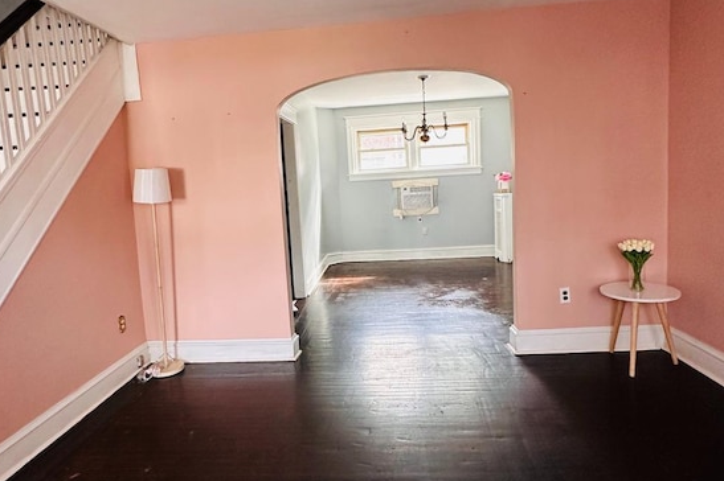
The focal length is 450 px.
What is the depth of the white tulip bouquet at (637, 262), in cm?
290.2
